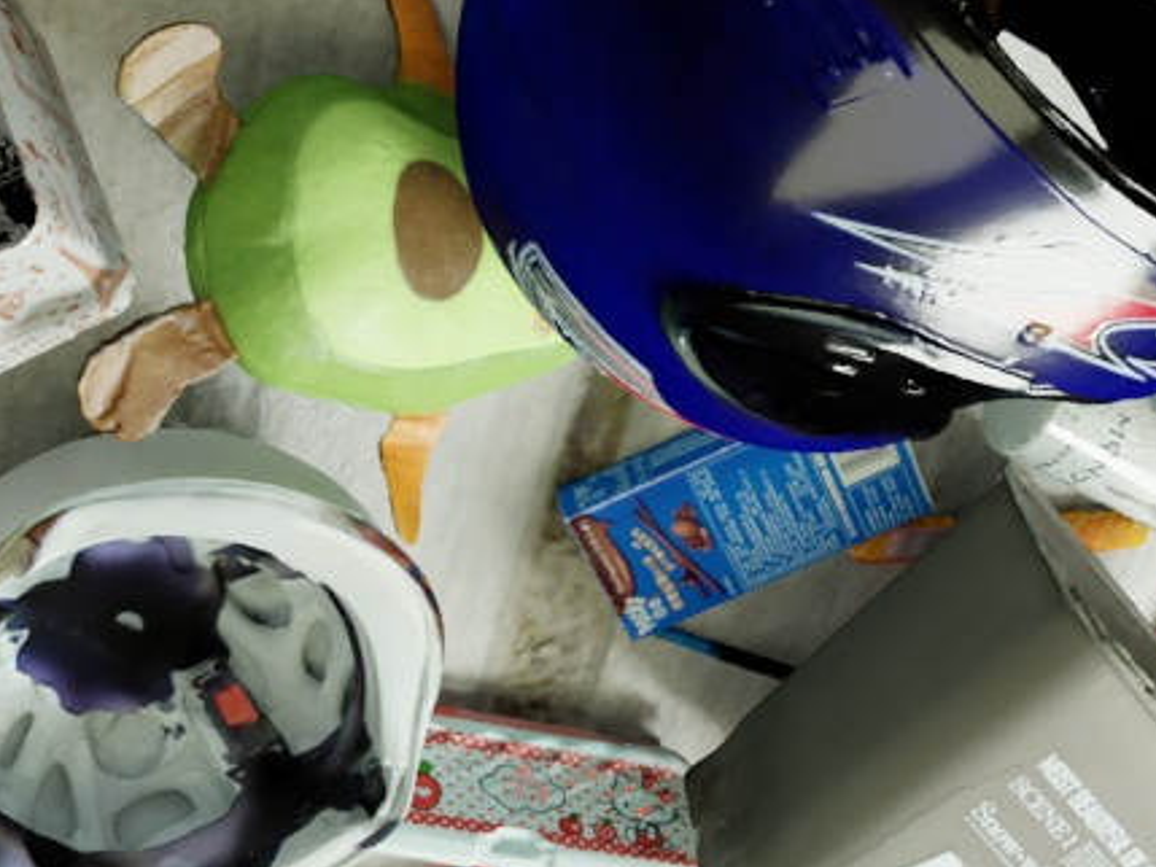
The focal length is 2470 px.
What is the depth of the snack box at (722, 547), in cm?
114.0
